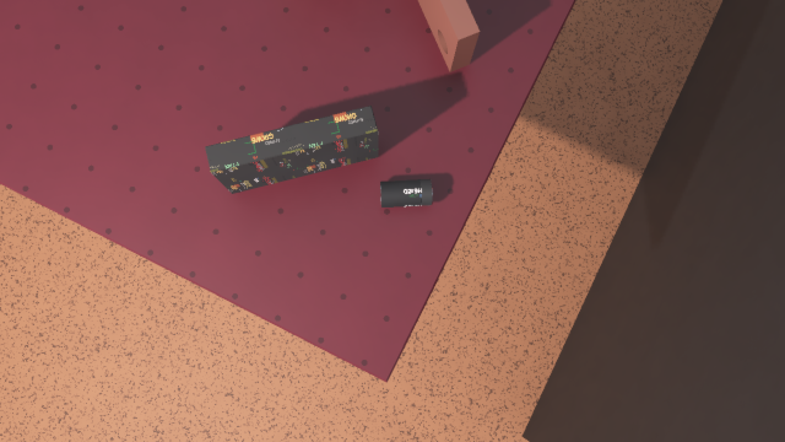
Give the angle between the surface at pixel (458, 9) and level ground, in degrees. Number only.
0

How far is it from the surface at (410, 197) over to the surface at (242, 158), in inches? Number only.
6.6

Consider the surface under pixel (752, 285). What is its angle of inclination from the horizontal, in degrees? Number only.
90

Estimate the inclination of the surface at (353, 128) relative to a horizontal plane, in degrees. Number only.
1

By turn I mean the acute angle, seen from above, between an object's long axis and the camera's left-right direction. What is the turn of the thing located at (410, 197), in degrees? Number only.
3

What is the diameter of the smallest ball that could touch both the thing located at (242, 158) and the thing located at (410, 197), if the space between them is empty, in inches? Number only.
1.1

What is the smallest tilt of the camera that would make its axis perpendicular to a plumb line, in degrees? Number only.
81

